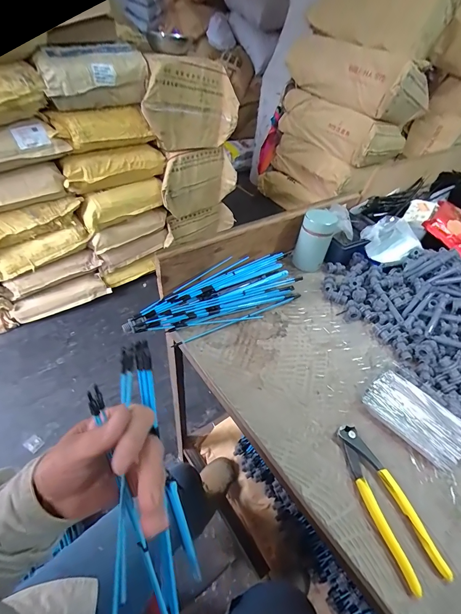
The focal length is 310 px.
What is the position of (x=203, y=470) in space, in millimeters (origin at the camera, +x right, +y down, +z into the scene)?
(-80, 488, 917)

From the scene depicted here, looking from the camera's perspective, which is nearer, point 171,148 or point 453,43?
point 171,148

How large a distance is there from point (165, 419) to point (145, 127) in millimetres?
1139

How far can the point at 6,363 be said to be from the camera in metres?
1.226

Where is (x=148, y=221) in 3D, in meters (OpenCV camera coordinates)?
(-0.393, -0.412, 1.478)

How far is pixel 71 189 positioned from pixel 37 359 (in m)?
0.701

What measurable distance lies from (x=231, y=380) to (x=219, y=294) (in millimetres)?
156

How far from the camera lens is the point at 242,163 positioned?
100.11 inches

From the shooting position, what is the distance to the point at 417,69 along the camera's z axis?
4.815ft

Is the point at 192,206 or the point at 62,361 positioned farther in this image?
the point at 192,206

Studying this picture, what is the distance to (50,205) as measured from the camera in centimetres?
118.4

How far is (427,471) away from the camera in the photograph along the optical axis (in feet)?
1.273

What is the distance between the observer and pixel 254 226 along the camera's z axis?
22.77 inches

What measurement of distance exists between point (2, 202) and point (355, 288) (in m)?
1.187

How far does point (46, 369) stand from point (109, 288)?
1.498 feet

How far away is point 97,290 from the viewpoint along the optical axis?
57.79 inches

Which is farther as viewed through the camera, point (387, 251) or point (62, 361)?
point (62, 361)

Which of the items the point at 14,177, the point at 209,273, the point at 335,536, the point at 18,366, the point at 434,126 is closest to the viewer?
the point at 335,536

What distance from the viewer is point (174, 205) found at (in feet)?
4.935

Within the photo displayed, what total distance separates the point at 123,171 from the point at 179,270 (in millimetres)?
945

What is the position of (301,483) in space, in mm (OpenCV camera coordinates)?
(85, 211, 366)

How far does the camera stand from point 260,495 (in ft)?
2.829

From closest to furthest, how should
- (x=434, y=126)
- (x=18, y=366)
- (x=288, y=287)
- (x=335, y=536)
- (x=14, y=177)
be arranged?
(x=335, y=536) → (x=288, y=287) → (x=14, y=177) → (x=18, y=366) → (x=434, y=126)
